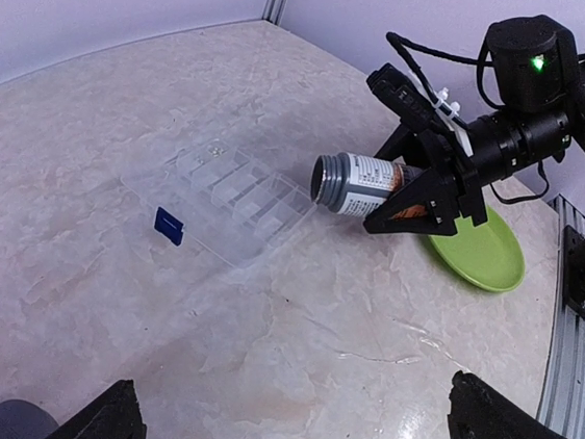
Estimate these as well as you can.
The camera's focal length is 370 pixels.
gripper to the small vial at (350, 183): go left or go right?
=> right
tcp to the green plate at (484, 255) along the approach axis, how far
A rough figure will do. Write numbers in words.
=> two hundred sixty-three millimetres
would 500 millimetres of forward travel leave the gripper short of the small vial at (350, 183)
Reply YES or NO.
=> NO
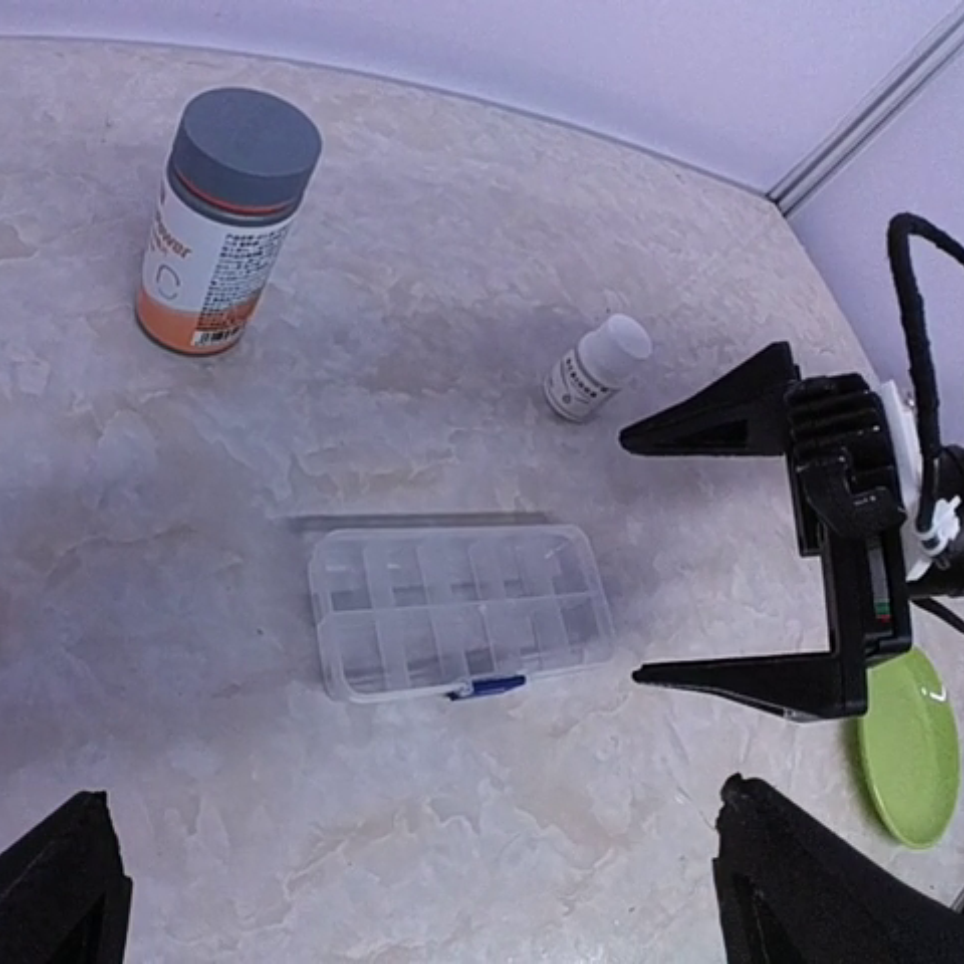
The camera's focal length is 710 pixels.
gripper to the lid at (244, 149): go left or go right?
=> left
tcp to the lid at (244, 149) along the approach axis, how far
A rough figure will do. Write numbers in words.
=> one hundred eighty-one millimetres
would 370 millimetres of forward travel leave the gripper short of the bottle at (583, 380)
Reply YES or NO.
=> NO
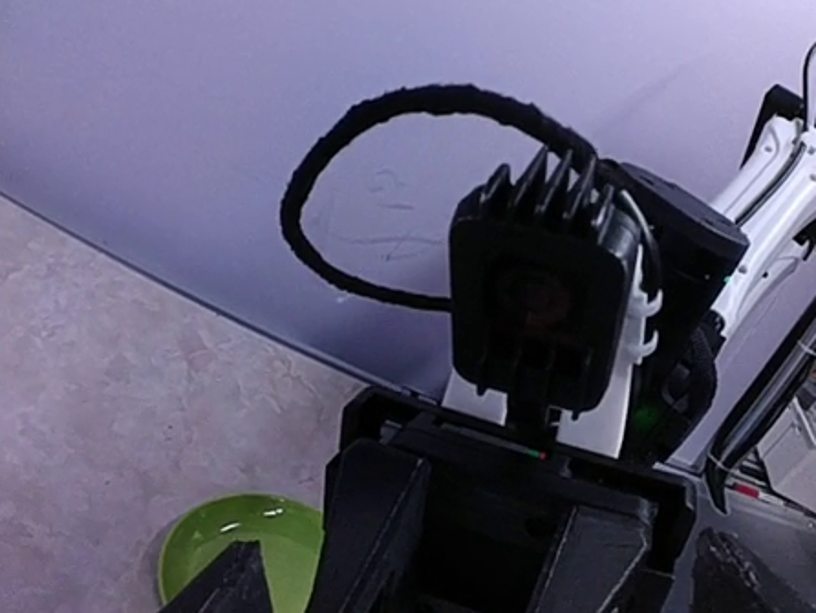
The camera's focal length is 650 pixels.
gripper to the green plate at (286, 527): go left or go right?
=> left
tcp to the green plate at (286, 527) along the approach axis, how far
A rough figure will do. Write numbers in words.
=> two hundred twenty-two millimetres
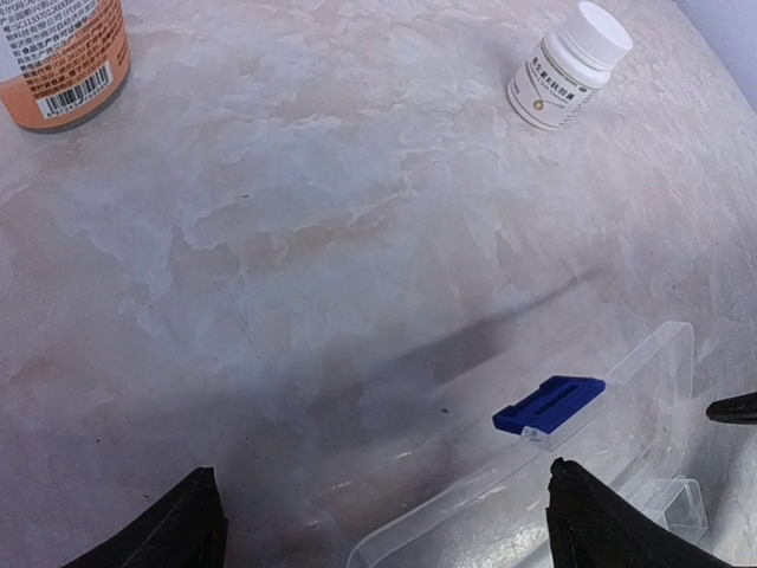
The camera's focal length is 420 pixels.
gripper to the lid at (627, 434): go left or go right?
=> right
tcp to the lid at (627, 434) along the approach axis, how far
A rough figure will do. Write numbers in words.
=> thirty-six millimetres
